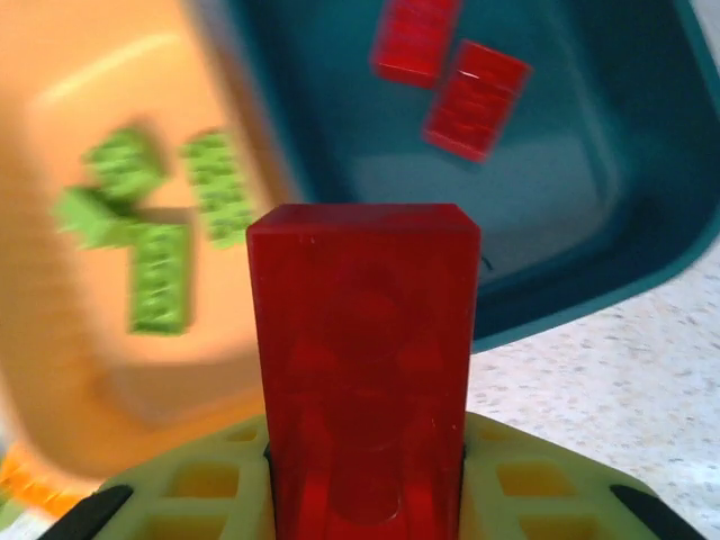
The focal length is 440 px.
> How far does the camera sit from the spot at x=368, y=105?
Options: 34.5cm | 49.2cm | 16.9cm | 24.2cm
24.2cm
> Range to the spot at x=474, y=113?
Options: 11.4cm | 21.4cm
21.4cm
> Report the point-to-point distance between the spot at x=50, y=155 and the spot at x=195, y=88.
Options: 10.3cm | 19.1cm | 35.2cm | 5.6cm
10.3cm
